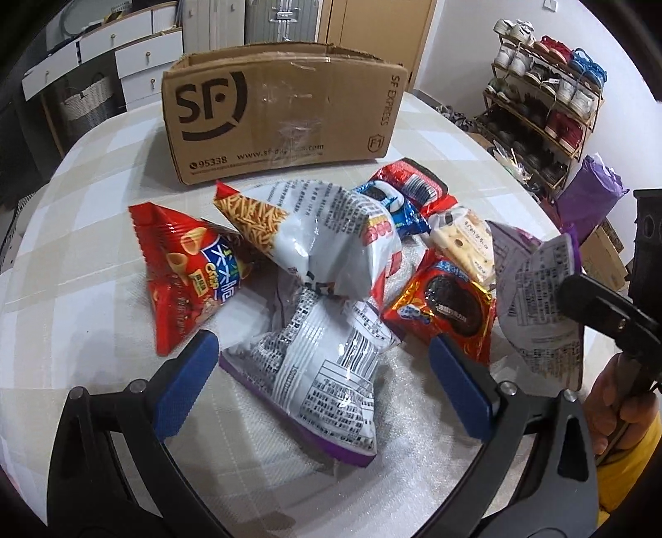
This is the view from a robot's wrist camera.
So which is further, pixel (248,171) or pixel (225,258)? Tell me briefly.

Probably pixel (248,171).

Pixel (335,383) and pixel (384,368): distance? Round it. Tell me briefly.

About 0.06 meters.

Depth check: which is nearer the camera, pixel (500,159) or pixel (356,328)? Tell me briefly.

Pixel (356,328), it seems.

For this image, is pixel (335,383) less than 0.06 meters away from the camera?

No

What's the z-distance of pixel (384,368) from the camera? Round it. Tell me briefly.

The depth is 0.15 meters.

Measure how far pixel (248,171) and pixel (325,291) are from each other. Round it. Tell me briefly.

Roughly 0.18 meters.

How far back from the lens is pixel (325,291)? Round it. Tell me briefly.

0.13 meters.

